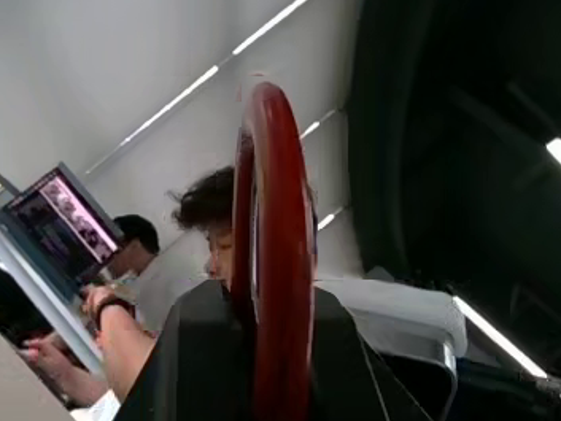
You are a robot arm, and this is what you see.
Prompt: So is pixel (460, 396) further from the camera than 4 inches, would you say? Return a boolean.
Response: True

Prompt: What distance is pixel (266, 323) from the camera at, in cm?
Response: 6.3 centimetres.

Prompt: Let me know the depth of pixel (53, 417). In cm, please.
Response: 53.9 centimetres.

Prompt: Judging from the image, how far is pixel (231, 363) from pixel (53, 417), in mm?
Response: 538 millimetres.

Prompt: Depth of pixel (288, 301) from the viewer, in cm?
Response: 6.2 centimetres.

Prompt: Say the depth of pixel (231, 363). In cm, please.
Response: 6.9 centimetres.

